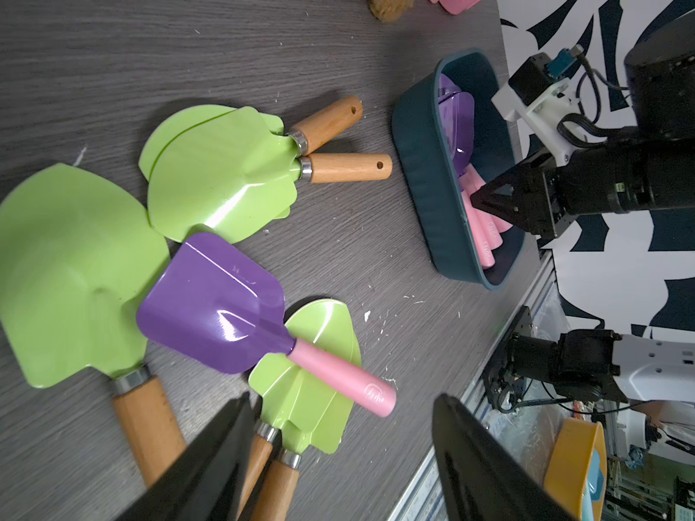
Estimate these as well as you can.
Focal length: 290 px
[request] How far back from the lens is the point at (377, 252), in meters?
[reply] 0.302 m
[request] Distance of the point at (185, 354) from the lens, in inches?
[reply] 6.7 in
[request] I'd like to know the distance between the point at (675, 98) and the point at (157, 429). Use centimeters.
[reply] 34.4 cm
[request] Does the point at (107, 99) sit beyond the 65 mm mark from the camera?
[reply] Yes
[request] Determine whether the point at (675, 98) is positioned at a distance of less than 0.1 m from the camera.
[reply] No
